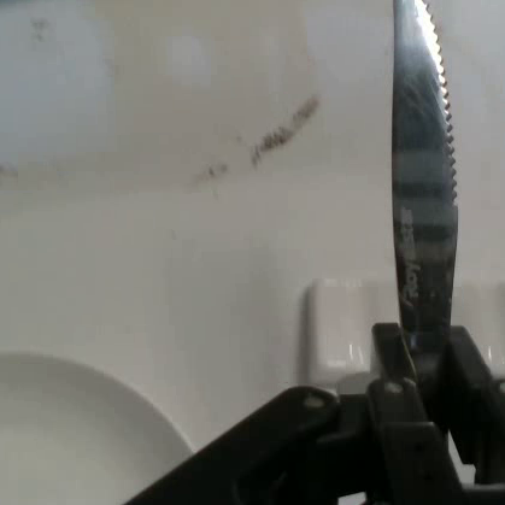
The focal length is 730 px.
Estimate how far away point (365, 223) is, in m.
0.343
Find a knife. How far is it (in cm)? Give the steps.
Pixel: (423, 151)
Opposite edges: (392, 155), (452, 153)
Apparent size = √((452 - 392)² + (155 - 153)²) = 60 px
Physical size ≈ 1.4 cm
Depth = focal length · physical size / apparent size = 730 · 1.4 / 60 = 17.0 cm
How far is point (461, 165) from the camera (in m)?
0.355
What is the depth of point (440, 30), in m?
0.378
